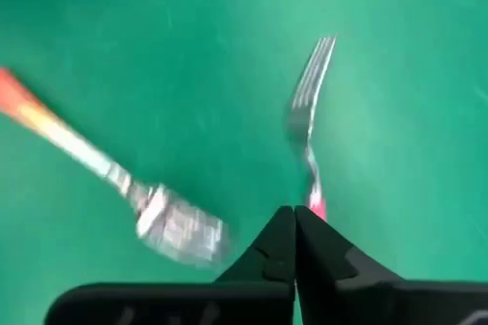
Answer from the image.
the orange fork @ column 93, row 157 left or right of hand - left
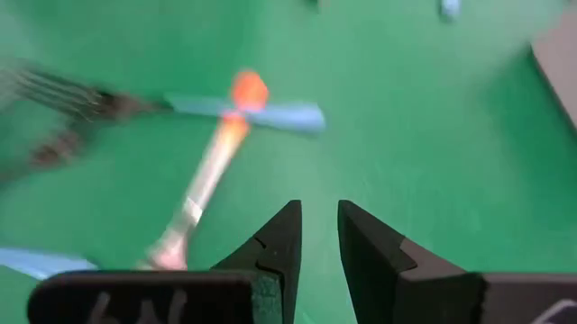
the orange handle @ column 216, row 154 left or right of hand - left
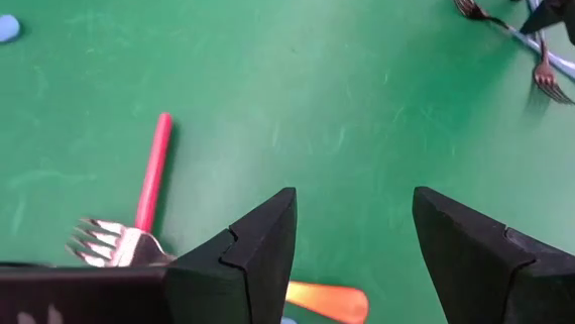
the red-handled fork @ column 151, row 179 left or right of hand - left
